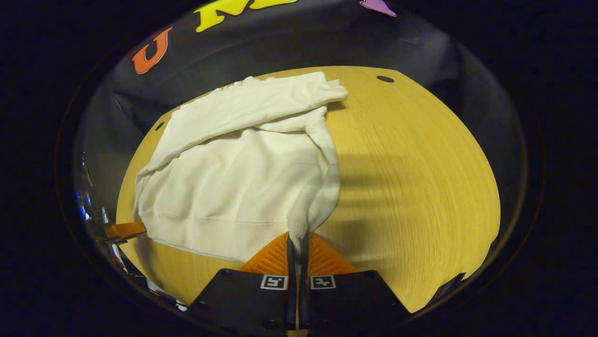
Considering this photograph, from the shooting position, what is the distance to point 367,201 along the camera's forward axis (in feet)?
0.507

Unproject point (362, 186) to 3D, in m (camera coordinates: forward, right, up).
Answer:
(0.165, 0.075, -0.024)

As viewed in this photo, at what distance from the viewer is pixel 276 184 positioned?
0.543 ft

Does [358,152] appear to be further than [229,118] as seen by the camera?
No

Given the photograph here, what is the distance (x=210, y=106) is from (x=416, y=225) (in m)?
0.478

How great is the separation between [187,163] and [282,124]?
0.569 feet

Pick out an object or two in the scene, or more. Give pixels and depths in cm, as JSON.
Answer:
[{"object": "sleeve", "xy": [260, 107], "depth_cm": 24.4}]

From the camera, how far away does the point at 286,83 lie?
29.6 centimetres

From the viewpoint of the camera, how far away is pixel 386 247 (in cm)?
11.9

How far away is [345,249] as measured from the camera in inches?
4.99

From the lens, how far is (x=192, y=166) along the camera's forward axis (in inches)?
7.63

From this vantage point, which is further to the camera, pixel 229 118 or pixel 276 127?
pixel 229 118

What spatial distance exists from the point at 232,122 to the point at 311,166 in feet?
0.498

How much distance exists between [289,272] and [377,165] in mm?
169

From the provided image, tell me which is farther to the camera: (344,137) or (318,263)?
(344,137)

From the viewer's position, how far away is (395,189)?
0.508ft

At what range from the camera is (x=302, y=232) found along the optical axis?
130 millimetres

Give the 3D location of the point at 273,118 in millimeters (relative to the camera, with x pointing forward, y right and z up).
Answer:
(219, -39, 87)
